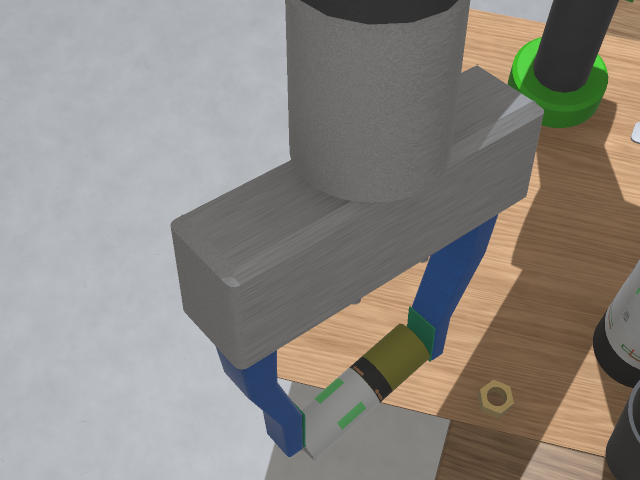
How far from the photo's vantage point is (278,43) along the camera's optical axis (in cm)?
217.6

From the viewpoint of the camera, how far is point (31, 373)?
1.803m

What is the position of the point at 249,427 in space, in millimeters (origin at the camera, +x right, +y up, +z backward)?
(-128, -341, -1755)

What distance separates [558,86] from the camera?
2.999 feet

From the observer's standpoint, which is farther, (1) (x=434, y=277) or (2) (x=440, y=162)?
(1) (x=434, y=277)

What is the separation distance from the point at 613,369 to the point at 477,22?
0.397 meters

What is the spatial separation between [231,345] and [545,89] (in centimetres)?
67.3

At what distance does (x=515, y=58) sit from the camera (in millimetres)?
943

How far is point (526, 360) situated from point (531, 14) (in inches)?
61.14

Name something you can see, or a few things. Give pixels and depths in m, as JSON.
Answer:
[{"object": "nut", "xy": [500, 390], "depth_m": 0.808}]

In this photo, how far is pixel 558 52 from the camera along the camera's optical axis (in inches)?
34.55

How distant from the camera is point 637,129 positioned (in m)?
0.939

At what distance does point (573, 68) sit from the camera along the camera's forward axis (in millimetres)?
888

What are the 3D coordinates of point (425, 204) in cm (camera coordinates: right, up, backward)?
(3.7, 1.3, -34.2)

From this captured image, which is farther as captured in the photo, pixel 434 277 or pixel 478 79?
pixel 434 277

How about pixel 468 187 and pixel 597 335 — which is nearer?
pixel 468 187

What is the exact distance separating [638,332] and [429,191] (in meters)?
0.463

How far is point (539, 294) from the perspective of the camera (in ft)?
2.817
